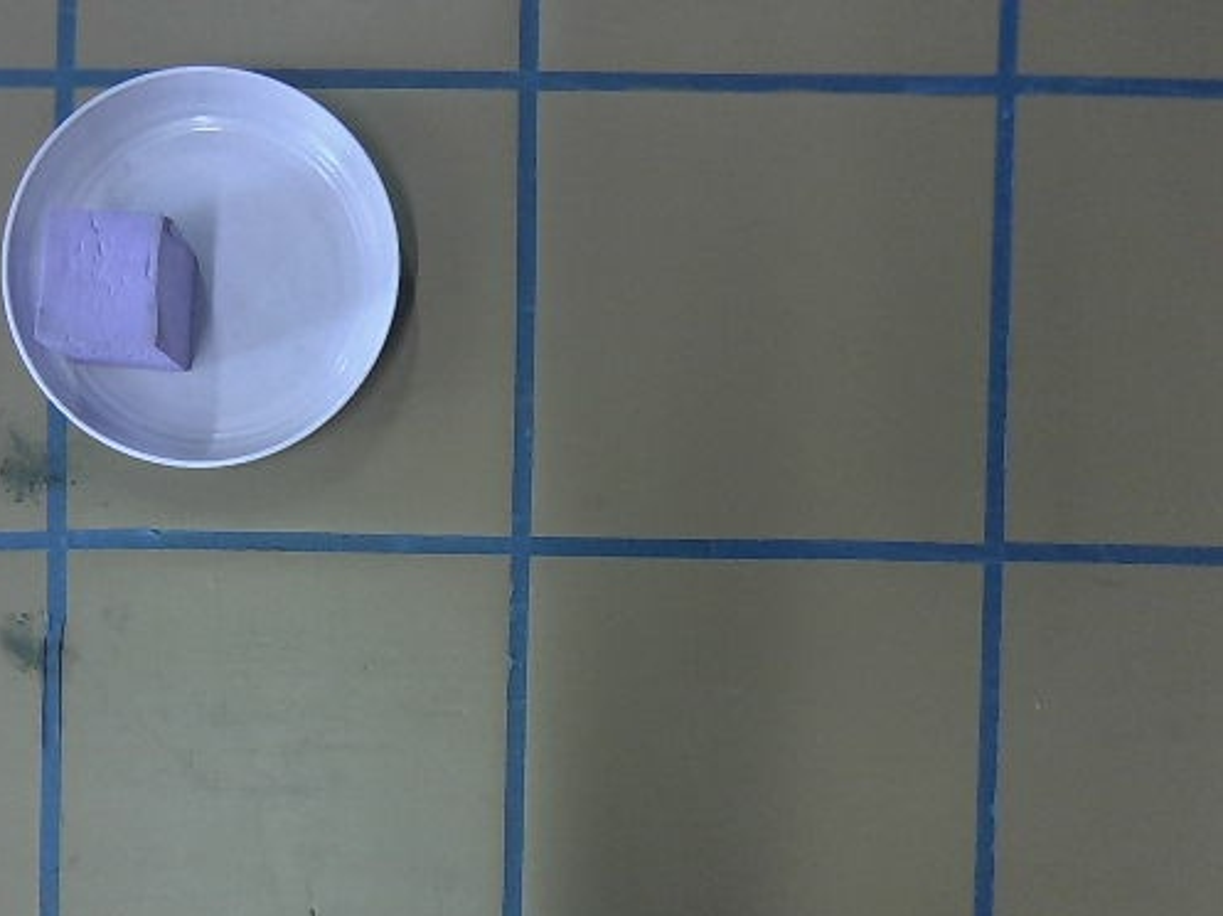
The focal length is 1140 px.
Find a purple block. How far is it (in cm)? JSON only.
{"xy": [116, 269], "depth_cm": 52.7}
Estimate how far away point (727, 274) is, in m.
0.583
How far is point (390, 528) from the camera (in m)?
0.588
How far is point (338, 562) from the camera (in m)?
0.588
